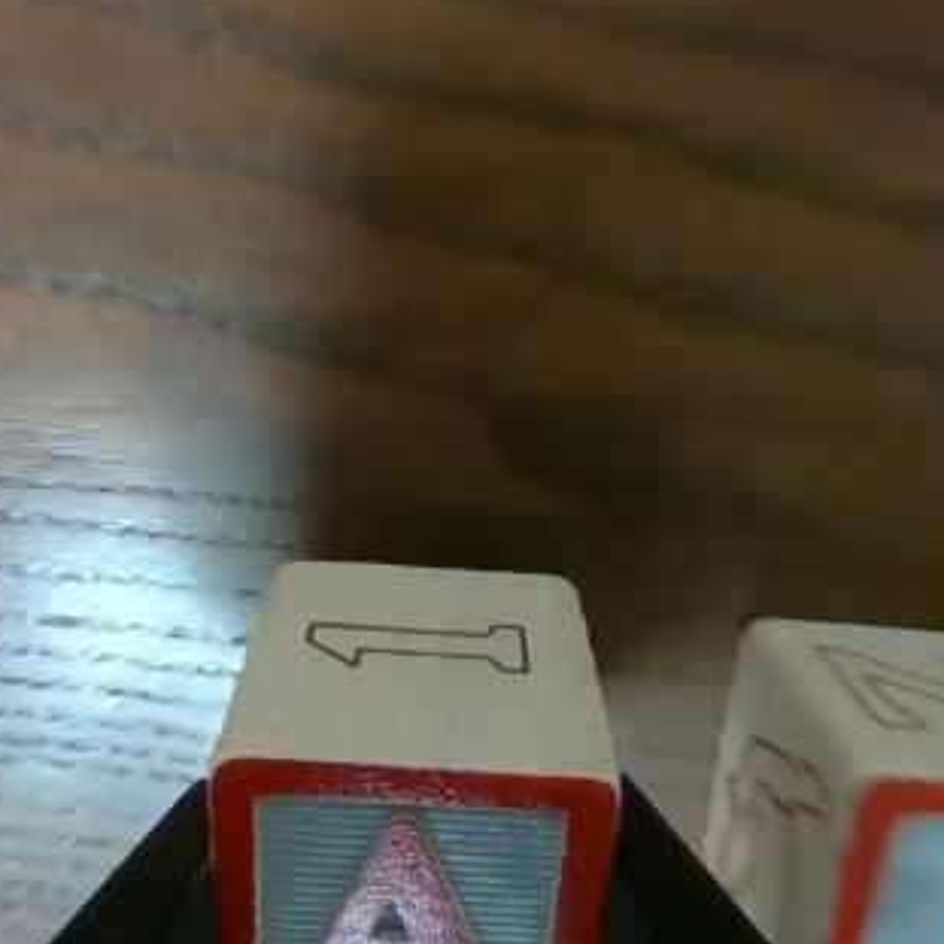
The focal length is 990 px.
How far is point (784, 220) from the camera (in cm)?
9.5
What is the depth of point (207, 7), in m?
0.092
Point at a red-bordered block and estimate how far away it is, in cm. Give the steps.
Location: (380, 830)
Edges: (220, 892), (602, 892)
Size in the image = 602 - 220 = 382 px
Actual size ~ 2.8 cm
Depth = focal length * actual size / size in the image = 990 * 2.8 / 382 = 7.3 cm
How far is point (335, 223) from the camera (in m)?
0.097
